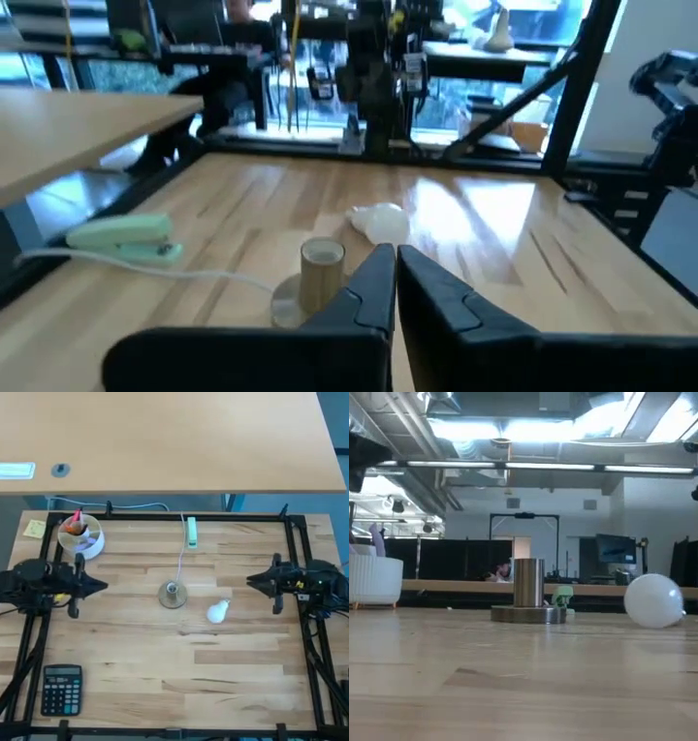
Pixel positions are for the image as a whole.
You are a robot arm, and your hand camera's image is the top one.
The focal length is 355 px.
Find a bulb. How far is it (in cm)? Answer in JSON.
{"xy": [380, 222], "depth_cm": 47.5}
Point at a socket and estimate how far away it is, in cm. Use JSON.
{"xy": [322, 274], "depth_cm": 31.0}
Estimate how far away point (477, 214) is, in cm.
57.2
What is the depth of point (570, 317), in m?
0.37
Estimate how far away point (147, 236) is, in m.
0.41
